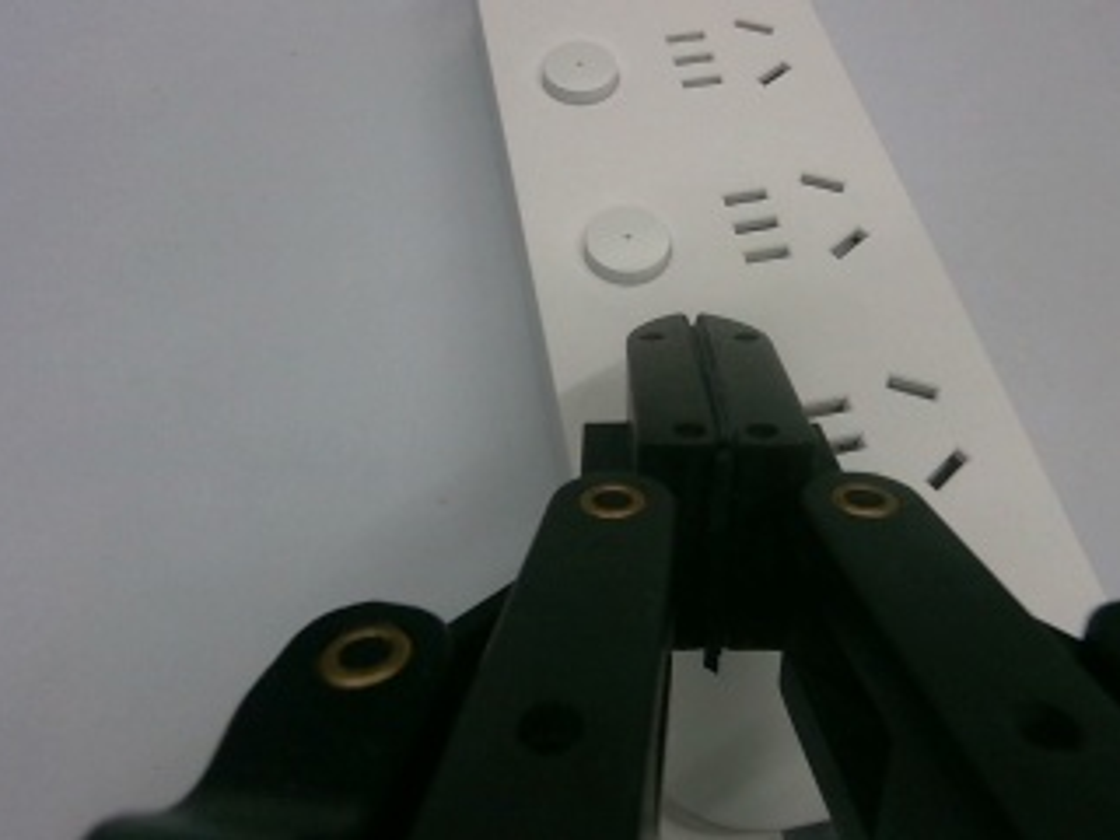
> Which way should the wrist camera pan, left or right, to bring the power strip to the middle of the image?
right
> Sorting detections by x descending, would the power strip come after or before an object sitting exactly at the image centre?
before
